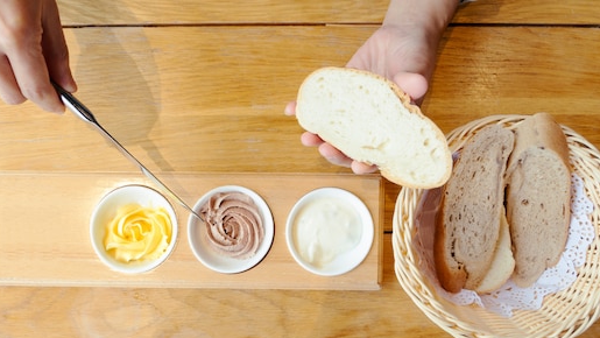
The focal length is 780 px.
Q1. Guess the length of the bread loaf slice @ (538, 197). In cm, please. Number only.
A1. 13.8

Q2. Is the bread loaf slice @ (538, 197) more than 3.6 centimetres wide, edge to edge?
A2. Yes.

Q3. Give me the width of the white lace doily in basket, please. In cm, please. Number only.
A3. 13.7

